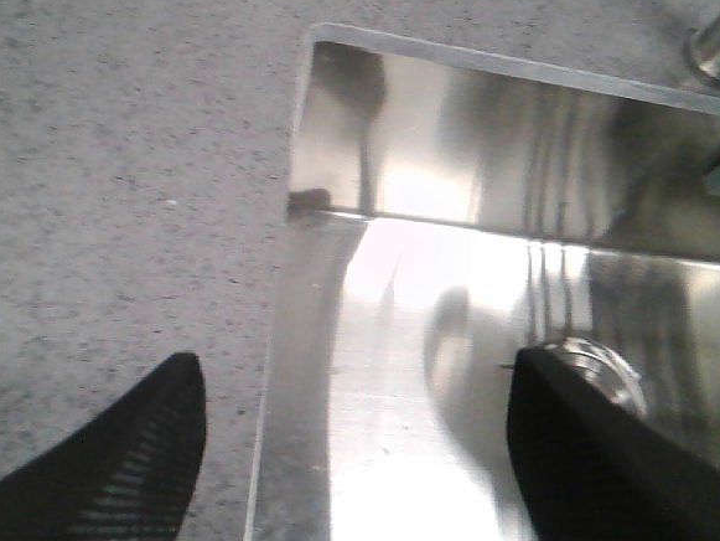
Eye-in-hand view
What's the camera's distance to the drain seen at [604, 377]?
Answer: Approximately 21.8 inches.
Hey, which is nearer the camera, the surface at [158, 319] or the surface at [374, 215]?
Answer: The surface at [158, 319].
What's the range from the camera to the surface at [350, 92]?
Answer: Approximately 16.1 inches.
